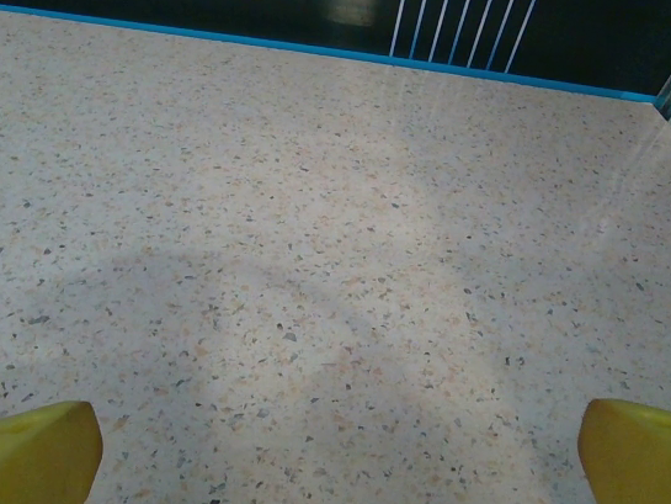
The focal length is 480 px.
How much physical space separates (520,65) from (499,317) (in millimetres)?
318

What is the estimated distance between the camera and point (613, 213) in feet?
0.978

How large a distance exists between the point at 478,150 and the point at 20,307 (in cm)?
27.8

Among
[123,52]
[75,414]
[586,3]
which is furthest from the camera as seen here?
[586,3]

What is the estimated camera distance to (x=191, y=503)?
0.154 m

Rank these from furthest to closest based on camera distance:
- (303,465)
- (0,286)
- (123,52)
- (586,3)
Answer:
(586,3), (123,52), (0,286), (303,465)

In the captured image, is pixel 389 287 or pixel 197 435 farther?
pixel 389 287

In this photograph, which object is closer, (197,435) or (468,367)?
(197,435)

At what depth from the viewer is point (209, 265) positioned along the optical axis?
224mm

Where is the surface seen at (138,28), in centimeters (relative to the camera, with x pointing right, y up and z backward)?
(-17.5, 19.7, -42.0)

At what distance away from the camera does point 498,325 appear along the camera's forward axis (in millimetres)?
223

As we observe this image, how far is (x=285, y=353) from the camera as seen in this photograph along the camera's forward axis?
0.198 m

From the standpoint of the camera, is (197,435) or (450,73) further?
(450,73)

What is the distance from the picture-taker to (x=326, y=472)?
0.167 metres

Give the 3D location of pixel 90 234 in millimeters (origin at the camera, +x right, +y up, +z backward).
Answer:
(-117, 8, -228)

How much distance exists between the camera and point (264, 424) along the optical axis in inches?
6.91

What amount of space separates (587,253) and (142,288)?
0.234 m

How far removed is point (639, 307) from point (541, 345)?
6.8cm

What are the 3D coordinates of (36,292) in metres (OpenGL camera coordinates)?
(-0.126, -0.017, -0.201)

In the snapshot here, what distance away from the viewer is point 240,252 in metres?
0.233

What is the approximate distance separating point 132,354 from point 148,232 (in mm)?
68

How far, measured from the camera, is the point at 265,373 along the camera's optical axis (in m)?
0.190

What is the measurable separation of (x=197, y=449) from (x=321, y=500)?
1.81 inches
